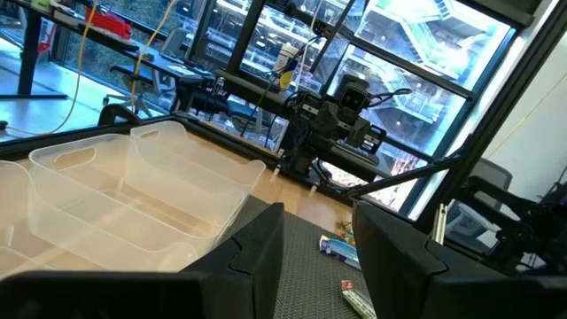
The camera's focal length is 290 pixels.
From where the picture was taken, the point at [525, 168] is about 2.591 metres away.
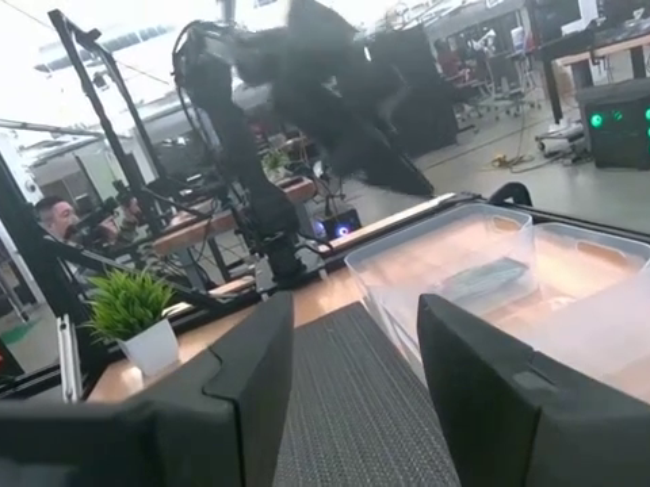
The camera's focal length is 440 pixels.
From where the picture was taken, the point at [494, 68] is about 4.878 metres away.
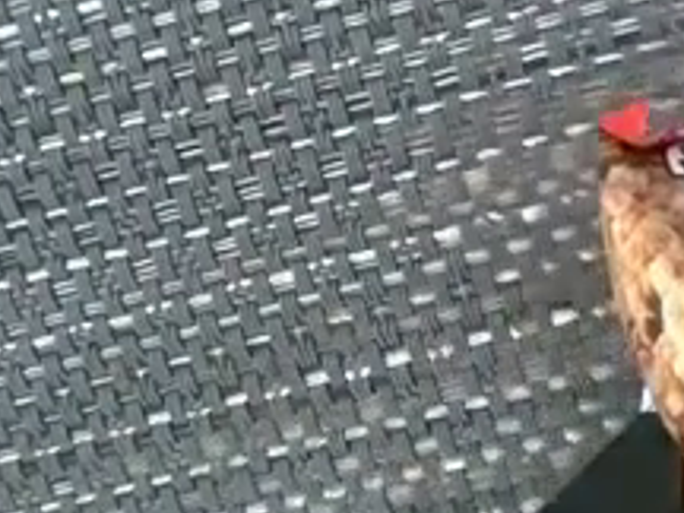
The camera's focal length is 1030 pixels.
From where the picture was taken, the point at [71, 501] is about 0.143 metres away.
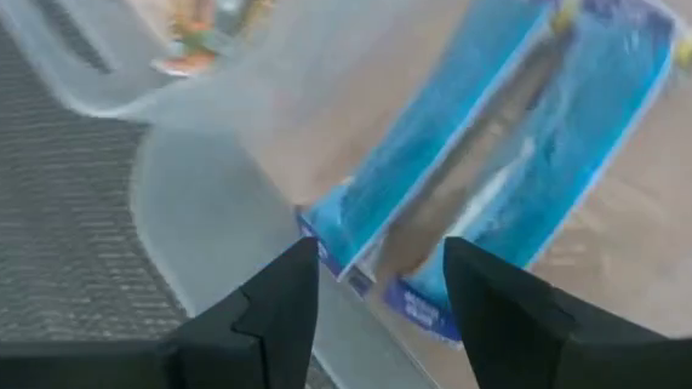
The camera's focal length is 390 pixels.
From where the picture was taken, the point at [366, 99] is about 0.172 metres away.
